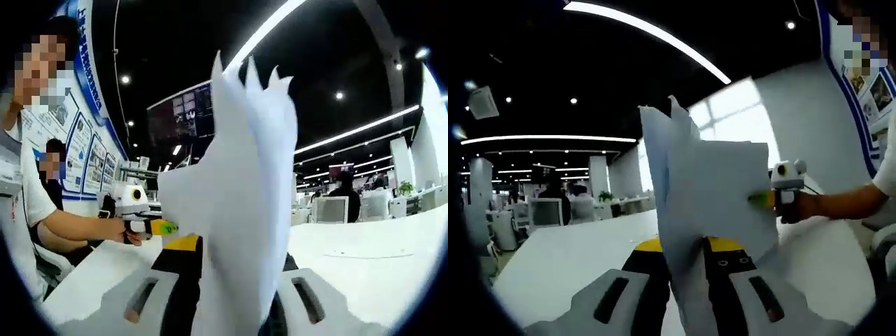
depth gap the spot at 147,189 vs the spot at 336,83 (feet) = 8.2
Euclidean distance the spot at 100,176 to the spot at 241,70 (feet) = 11.7
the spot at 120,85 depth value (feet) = 6.8
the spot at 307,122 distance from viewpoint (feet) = 10.8
